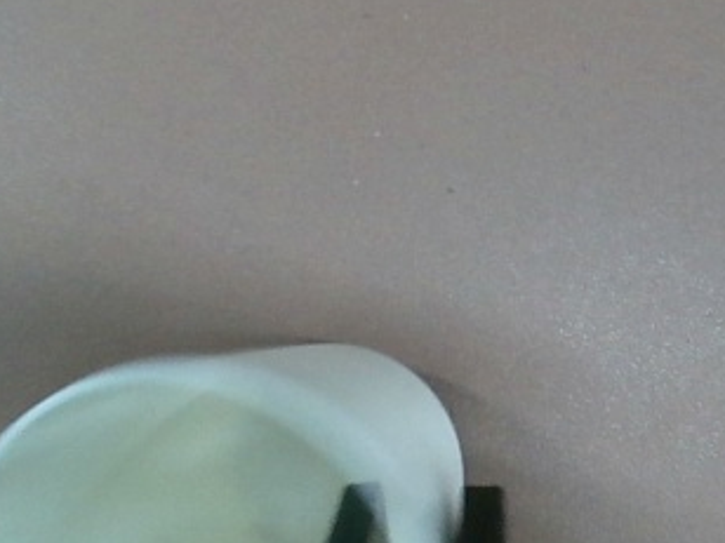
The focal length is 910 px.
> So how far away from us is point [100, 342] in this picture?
22.5 cm
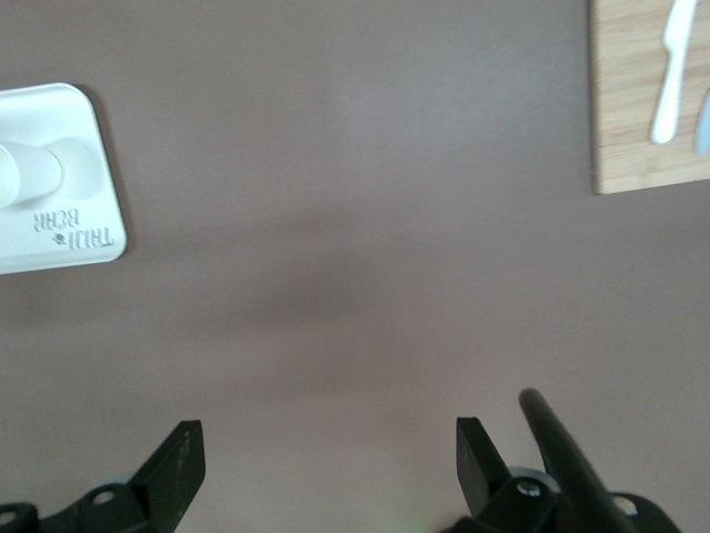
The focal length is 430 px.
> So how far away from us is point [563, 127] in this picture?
49.9 cm
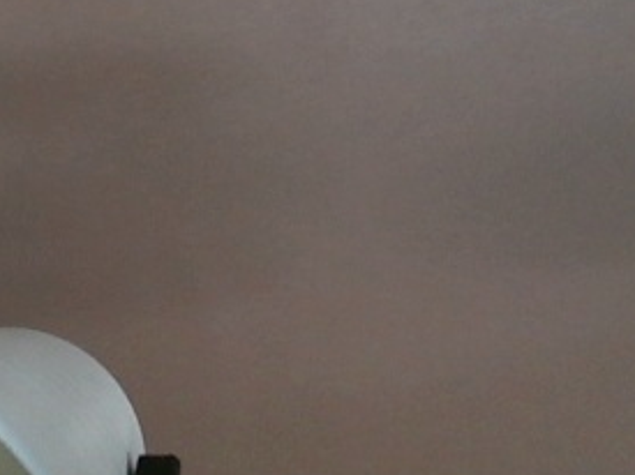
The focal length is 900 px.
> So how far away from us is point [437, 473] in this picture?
46.9 cm
